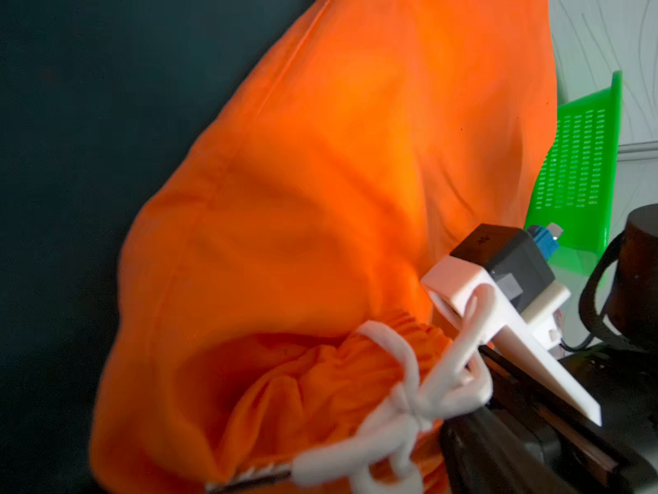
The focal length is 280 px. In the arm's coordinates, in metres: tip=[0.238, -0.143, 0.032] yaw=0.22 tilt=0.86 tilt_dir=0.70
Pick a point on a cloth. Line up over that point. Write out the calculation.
Cloth: at (378, 141)
Spot straight below the gripper: (333, 397)
Error right in the picture ≈ 0.036 m
Error up in the picture ≈ 0.087 m
Picture right, in the arm's axes = (cos(yaw), sin(yaw)) = (cos(0.22), sin(0.22)) = (0.976, 0.218)
Picture up, in the arm's axes = (-sin(yaw), cos(yaw)) = (-0.218, 0.976)
Move = error right · picture right + error up · picture up = 0.036 · (0.976, 0.218) + 0.087 · (-0.218, 0.976) = (0.016, 0.093) m
Goal = tip + move = (0.238, -0.143) + (0.016, 0.093) = (0.254, -0.050) m
Distance to move = √(0.016² + 0.093²) = 0.094 m
Lined up to begin with (within 0.02 m)? 0.094 ≥ 0.02, so no
